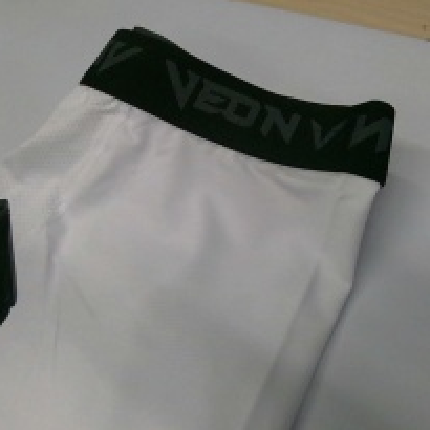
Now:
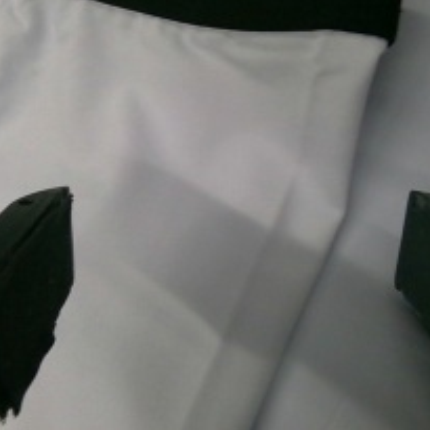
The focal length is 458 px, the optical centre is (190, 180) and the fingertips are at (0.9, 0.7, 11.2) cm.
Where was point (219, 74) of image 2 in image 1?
[270, 191]
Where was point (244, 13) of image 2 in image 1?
[292, 156]
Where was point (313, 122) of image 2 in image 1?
[333, 227]
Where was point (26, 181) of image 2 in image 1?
[116, 246]
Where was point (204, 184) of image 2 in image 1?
[255, 260]
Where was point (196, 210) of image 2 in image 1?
[248, 277]
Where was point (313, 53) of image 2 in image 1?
[337, 185]
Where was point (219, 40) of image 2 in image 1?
[273, 170]
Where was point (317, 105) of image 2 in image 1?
[337, 217]
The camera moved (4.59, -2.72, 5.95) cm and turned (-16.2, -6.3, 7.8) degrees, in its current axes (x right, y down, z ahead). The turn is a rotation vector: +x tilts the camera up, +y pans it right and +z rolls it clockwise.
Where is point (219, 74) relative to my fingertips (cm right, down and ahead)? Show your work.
In image 1: (270, 191)
Lens distortion: small
With the camera's turn undone = (270, 191) rotated by (16.2, 6.3, -7.8) degrees = (319, 42)
Disparity in x = 319 − 219 = 100 px
Pixels from centre = 319 − 190 = 129 px
Depth = (focal length × move right − pixels from centre × move ahead) ÷ disparity = (458 × 4.59 − 129 × 5.95) ÷ 100 = (2102.22 − 767.55) ÷ 100 = 1334.67 ÷ 100 = 13.3 cm
Right of the camera = (x − centre x) × depth ÷ focal length = (219 − 190) × 13.3 ÷ 458 = 0.8 cm
Down from the camera = (y − centre y) × depth ÷ focal length = (74 − 180) × 13.3 ÷ 458 = -3.1 cm
Offset = (right, down, depth) − fingertips = (0.8, -3.1, 13.3) − (0.9, 0.7, 11.2) = (-0.1, -3.8, 2.1) cm
Between the fingers? no
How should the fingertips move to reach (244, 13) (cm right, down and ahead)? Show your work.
In image 1: (292, 156)
Lens distortion: small
With the camera's turn undone = (292, 156) rotated by (16.2, 6.3, -7.8) degrees = (341, -1)
Disparity in x = 341 − 244 = 97 px
Pixels from centre = 341 − 190 = 151 px
Depth = (focal length × move right − pixels from centre × move ahead) ÷ disparity = (458 × 4.59 − 151 × 5.95) ÷ 97 = (2102.22 − 898.45) ÷ 97 = 1203.77 ÷ 97 = 12.4 cm
Right of the camera = (x − centre x) × depth ÷ focal length = (244 − 190) × 12.4 ÷ 458 = 1.5 cm
Down from the camera = (y − centre y) × depth ÷ focal length = (13 − 180) × 12.4 ÷ 458 = -4.5 cm
Offset = (right, down, depth) − fingertips = (1.5, -4.5, 12.4) − (0.9, 0.7, 11.2) = (0.6, -5.2, 1.2) cm
Between the fingers? no
